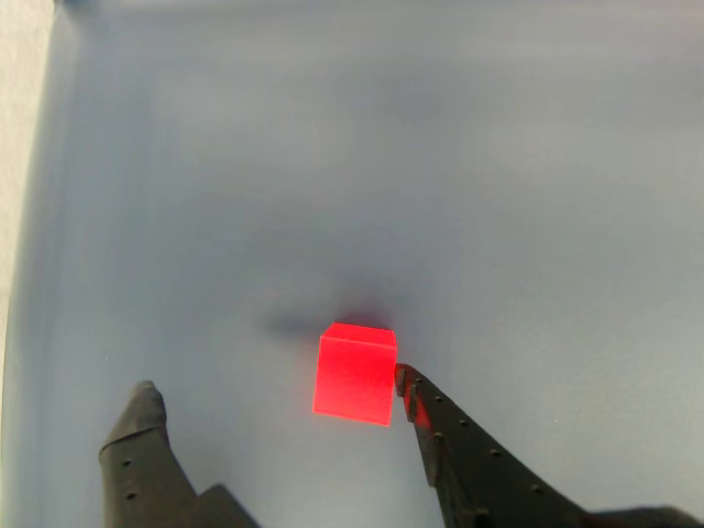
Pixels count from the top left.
From the camera, how far is the red cube near [354, 375]? Reply in plain English.
The depth is 0.112 meters.

Camera distance of pixel [32, 354]? Reply in plain English.
I'd say 0.148 meters.

Quick one: depth of pixel [530, 442]? Reply in plain English.
The depth is 0.144 meters.

